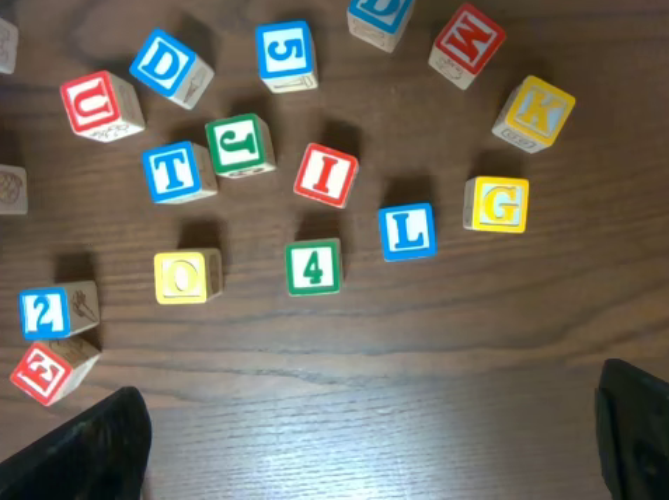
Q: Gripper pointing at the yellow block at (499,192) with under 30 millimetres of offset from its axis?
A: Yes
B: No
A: B
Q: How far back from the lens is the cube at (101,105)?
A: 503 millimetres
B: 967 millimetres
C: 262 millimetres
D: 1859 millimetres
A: C
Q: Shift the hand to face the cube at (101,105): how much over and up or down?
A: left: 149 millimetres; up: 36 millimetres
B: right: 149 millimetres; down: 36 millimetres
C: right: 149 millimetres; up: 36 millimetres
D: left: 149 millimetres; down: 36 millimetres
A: A
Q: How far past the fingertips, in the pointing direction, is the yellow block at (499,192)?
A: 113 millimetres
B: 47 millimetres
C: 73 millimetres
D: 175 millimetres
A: D
